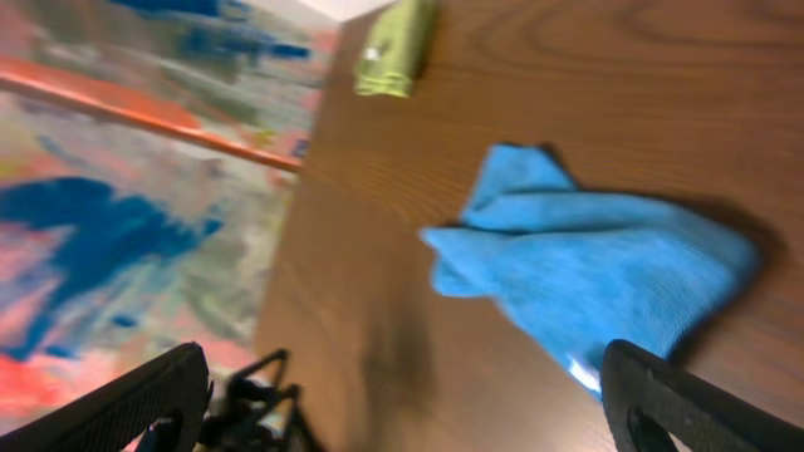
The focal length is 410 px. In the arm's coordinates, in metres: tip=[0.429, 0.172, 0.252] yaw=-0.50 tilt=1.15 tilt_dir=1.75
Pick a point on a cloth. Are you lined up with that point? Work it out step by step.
Cloth: at (604, 268)
Going straight down, the gripper lands at: (763, 378)
Error right in the image ≈ -0.059 m
Error up in the image ≈ 0.071 m
Image right, in the arm's axes = (cos(yaw), sin(yaw)) = (cos(-0.50), sin(-0.50)) = (0.878, -0.479)
Image up, in the arm's axes = (-sin(yaw), cos(yaw)) = (0.479, 0.878)
Move = error right × image right + error up × image up = -0.059 × (0.878, -0.479) + 0.071 × (0.479, 0.878) = (-0.018, 0.091) m
Target = tip + move = (0.429, 0.172) + (-0.018, 0.091) = (0.411, 0.263) m
Length of the move = √((-0.018)² + 0.091²) = 0.093 m
Lined up (within 0.02 m)? 0.093 ≥ 0.02, so no
